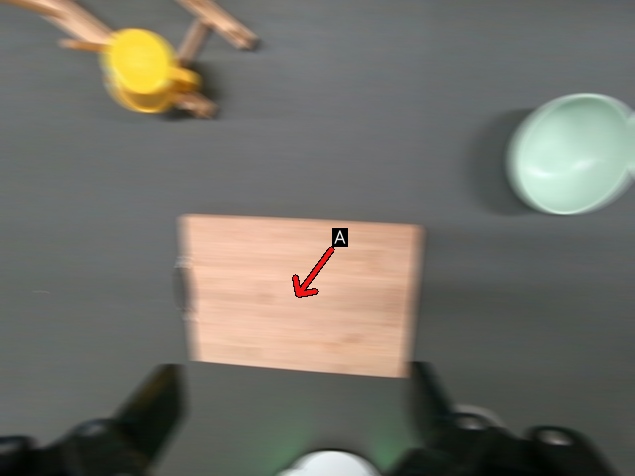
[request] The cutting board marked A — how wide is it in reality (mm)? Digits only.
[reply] 325
